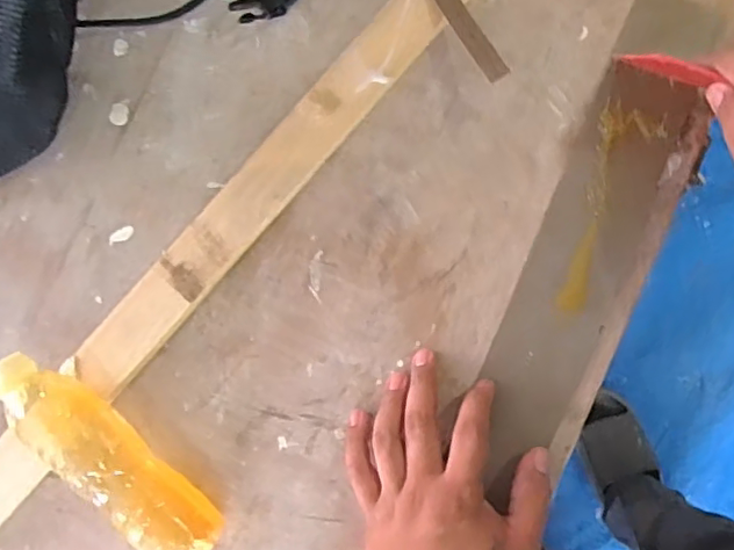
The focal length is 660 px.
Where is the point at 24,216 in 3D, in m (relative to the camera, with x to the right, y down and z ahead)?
(-0.258, -0.044, 0.498)

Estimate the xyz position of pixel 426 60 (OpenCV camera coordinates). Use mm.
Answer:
(43, -152, 465)

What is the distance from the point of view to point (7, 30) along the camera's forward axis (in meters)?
0.414

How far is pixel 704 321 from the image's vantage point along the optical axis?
111.0 cm

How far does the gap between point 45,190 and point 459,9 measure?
0.331 metres

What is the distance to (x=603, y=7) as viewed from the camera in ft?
1.495

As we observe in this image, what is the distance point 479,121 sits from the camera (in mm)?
460

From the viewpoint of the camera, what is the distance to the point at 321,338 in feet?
1.509

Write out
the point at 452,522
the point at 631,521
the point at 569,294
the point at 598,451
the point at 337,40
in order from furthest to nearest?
the point at 598,451 > the point at 631,521 > the point at 337,40 > the point at 569,294 > the point at 452,522

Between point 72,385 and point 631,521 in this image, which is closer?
point 72,385

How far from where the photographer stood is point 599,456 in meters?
1.087

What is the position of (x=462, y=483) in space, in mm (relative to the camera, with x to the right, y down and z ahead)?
(57, 124, 389)

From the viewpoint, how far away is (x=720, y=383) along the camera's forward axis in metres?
1.107

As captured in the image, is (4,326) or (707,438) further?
(707,438)

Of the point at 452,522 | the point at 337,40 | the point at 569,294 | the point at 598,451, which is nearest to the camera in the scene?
the point at 452,522

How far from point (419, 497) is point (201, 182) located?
0.269 m

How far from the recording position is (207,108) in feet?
1.607

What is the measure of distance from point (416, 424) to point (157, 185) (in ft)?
0.847

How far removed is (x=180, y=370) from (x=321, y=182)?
168 millimetres

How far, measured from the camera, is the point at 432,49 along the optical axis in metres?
0.465

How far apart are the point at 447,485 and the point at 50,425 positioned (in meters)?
0.260

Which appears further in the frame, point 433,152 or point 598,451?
point 598,451

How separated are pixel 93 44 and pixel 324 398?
32.0cm
